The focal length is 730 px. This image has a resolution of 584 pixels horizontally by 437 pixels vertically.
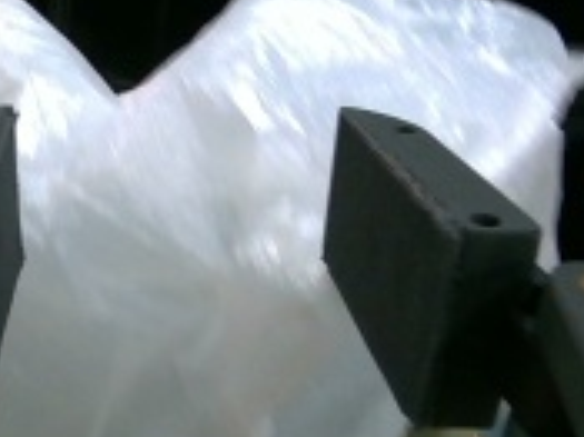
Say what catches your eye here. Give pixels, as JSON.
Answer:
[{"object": "bag", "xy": [178, 288]}]

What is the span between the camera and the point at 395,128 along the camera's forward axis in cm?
11.2

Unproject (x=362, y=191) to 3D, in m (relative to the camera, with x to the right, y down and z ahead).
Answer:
(0.009, -0.004, 0.108)

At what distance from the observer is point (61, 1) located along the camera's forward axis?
5.339 feet

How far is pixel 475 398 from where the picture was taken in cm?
9.3

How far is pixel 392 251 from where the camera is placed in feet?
0.324

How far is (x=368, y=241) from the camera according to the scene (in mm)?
106

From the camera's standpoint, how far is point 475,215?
0.288ft

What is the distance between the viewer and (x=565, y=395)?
7.5cm

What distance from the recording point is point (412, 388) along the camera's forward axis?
9.4cm
